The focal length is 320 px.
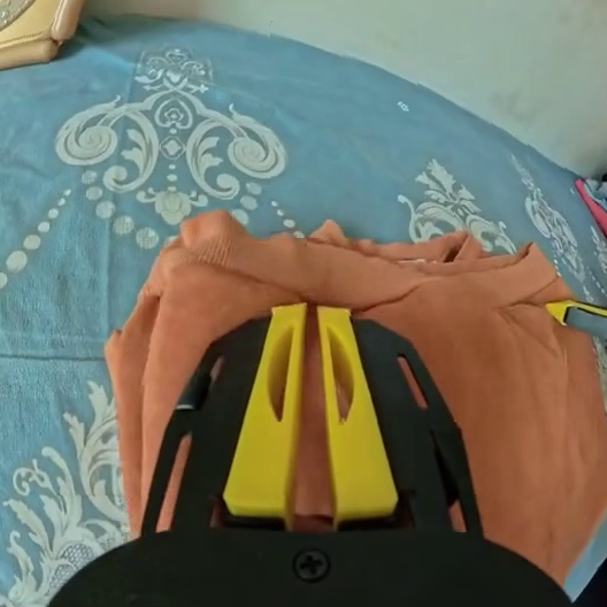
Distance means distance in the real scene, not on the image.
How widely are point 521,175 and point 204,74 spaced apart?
0.778 m

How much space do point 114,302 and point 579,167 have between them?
1.649 meters

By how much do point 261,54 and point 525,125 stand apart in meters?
0.876

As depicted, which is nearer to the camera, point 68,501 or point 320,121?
point 68,501

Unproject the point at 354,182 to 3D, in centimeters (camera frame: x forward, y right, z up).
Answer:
(40.3, 6.6, 15.8)

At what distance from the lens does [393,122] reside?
1.688 feet

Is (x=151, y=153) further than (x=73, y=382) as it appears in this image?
Yes

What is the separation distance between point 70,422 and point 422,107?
779 millimetres

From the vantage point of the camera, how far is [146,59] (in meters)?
0.366

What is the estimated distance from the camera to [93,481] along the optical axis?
179 millimetres

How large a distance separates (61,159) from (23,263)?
0.419 ft

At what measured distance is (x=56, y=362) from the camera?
0.660ft

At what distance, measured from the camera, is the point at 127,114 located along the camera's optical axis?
12.50 inches

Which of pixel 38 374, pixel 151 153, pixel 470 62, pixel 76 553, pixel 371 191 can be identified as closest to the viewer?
pixel 76 553

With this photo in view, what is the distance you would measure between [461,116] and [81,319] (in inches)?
34.59

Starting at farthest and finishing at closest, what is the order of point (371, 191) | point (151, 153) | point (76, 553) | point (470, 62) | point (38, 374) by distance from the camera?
point (470, 62), point (371, 191), point (151, 153), point (38, 374), point (76, 553)

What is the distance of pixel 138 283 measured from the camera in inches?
9.93

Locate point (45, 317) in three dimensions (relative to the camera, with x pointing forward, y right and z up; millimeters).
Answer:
(210, -206, -9)

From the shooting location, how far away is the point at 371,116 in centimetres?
49.3

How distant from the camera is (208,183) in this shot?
1.048 ft

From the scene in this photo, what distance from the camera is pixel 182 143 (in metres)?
0.328

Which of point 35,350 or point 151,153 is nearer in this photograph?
point 35,350

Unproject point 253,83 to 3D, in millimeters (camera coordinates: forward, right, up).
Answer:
(417, -75, 328)
